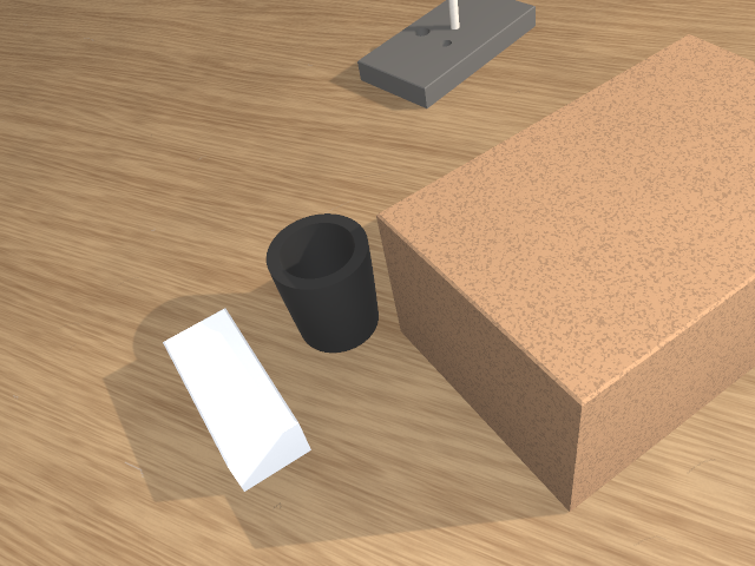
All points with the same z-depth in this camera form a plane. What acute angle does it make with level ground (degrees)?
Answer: 42 degrees
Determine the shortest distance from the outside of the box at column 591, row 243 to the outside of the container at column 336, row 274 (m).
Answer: 0.008 m
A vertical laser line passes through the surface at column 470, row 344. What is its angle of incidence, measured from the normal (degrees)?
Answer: 90 degrees
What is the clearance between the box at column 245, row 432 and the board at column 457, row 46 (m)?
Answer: 0.163 m
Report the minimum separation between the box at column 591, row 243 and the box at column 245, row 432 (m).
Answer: 0.053 m
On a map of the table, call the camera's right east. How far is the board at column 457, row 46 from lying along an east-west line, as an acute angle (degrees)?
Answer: 45 degrees
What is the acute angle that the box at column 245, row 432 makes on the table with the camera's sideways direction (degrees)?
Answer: 58 degrees
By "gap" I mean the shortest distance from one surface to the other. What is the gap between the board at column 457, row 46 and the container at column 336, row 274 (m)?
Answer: 0.125 m
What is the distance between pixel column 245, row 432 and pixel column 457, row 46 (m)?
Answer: 0.248 m
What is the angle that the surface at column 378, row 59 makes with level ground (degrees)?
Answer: 0 degrees
